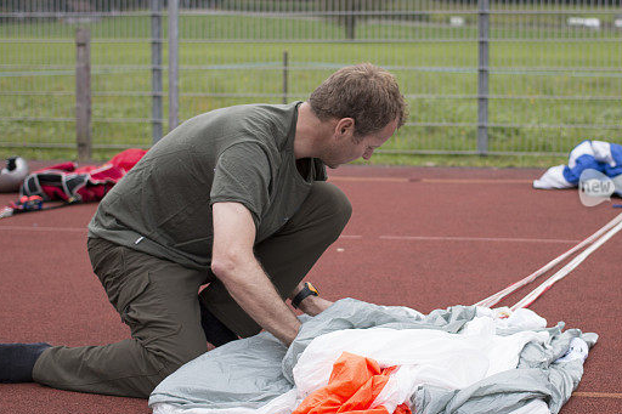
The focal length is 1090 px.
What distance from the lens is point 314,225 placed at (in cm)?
487

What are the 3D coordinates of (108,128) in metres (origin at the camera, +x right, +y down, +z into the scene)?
(-2.51, -0.98, 13.66)

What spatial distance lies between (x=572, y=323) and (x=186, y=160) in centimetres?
221

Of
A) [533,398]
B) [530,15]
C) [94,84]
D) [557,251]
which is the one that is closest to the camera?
[533,398]

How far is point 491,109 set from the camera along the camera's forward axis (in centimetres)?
1285

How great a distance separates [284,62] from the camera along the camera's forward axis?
42.0 ft

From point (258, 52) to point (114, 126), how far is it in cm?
221

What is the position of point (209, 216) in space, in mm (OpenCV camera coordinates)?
(-413, 39, 4463)

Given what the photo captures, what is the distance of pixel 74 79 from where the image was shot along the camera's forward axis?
44.8 feet

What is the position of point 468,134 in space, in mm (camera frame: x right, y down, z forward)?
(1890, -876, 12998)

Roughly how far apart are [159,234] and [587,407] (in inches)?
72.4

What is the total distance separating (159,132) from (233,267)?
9466 millimetres

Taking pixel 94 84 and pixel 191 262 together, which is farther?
pixel 94 84

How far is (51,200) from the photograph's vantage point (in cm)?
972

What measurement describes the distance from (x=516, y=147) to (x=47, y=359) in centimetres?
885

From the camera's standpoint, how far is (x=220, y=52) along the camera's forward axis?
13.0 metres

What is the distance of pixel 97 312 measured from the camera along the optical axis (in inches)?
229

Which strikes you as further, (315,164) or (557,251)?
(557,251)

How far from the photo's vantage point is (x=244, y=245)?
395 centimetres

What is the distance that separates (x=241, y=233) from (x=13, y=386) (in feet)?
4.16

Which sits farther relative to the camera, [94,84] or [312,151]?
[94,84]

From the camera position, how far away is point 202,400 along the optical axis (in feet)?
13.4

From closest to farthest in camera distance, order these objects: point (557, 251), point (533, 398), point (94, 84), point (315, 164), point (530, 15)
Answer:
point (533, 398), point (315, 164), point (557, 251), point (530, 15), point (94, 84)
